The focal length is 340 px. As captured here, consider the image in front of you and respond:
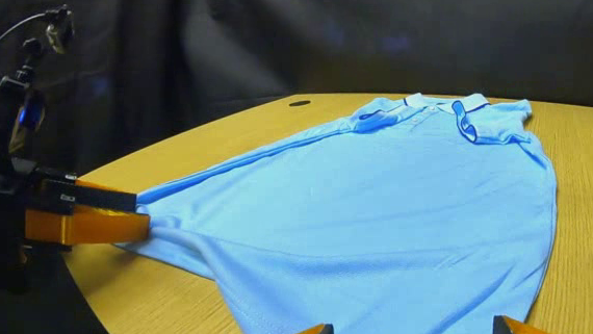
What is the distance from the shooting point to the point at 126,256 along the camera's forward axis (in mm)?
274

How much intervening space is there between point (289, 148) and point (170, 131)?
0.750 metres

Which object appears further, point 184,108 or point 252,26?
point 184,108

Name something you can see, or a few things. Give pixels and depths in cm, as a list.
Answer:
- light blue polo shirt (386,231): 23.9 cm

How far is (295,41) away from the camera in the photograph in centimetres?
87.5

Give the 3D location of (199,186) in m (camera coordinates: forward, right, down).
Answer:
(0.399, -0.122, 0.025)

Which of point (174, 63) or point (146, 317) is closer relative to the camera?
point (146, 317)

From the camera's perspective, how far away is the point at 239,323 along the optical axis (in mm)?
176

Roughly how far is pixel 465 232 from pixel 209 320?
0.191m

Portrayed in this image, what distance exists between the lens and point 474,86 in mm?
653

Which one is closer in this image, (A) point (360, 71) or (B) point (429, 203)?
(B) point (429, 203)

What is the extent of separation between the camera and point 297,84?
3.074 feet

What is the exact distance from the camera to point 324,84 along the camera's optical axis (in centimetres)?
88.7

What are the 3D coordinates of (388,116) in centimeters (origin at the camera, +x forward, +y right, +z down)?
(50.2, 14.1, -9.2)

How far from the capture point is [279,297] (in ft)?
0.633

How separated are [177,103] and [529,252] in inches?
44.31

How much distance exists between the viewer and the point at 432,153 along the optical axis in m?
0.370

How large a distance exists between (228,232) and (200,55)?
0.937 meters
